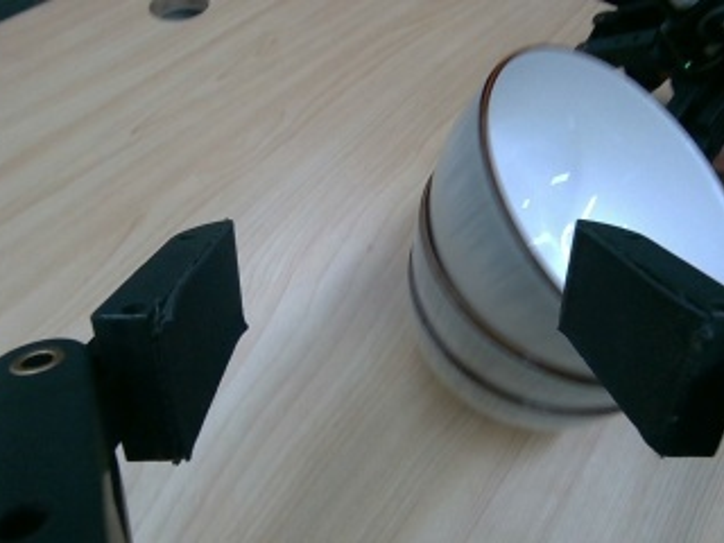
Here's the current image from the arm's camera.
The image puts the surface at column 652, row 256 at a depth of nine centimetres.
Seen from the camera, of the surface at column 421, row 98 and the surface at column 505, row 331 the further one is the surface at column 421, row 98.
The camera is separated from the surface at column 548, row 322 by fifteen centimetres.
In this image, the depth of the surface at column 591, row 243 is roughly ten centimetres.
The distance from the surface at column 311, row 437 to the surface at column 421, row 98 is twenty-five centimetres.
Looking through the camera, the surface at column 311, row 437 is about twenty-three centimetres away.
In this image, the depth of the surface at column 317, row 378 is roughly twenty-five centimetres.
